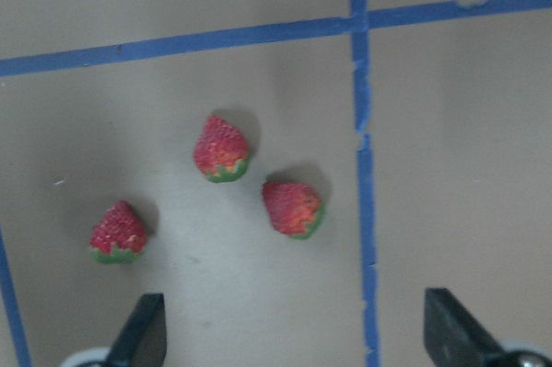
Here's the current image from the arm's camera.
[request] Left of the end effector or right of it, where's the strawberry at column 118, row 239?
[reply] left
[request] Given the gripper's current pointing direction, how far ahead of the fingertips is the strawberry at column 118, row 239?
[reply] 8.7 centimeters
